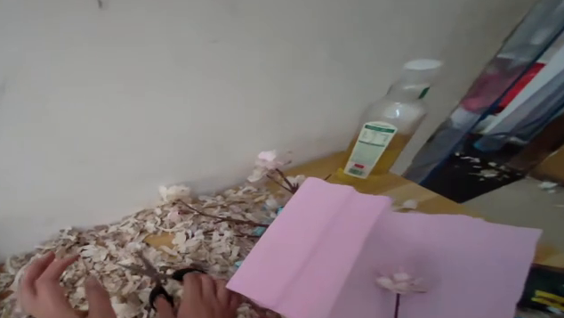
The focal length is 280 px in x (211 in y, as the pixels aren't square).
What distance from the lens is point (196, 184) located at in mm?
522

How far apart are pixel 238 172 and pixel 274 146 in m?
0.089

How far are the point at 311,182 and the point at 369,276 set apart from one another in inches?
7.06

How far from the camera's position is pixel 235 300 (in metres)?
0.324

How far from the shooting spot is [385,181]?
60.4cm

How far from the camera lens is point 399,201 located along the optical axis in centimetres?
56.9

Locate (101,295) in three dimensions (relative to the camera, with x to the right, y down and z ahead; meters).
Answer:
(-0.157, 0.161, 0.196)

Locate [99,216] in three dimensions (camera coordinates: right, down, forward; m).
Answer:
(-0.313, 0.124, 0.421)

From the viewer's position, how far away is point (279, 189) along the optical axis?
0.570 m

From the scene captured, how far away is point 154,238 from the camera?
16.80 inches

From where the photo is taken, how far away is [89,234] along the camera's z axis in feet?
1.350

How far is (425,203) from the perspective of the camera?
0.570m

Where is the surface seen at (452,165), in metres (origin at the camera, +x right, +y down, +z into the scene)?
(0.785, 0.085, 1.851)

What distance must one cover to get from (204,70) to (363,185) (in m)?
0.378

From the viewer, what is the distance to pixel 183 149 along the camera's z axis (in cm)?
48.5

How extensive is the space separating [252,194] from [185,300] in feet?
1.001
